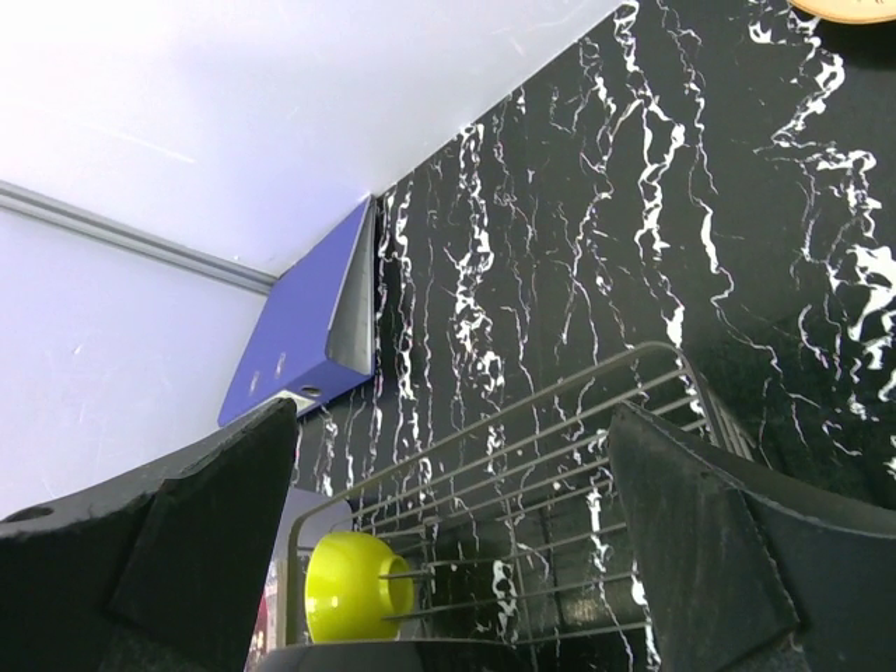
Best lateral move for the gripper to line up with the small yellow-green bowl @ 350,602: left.
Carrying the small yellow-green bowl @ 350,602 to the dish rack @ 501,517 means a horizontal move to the right in the frame.
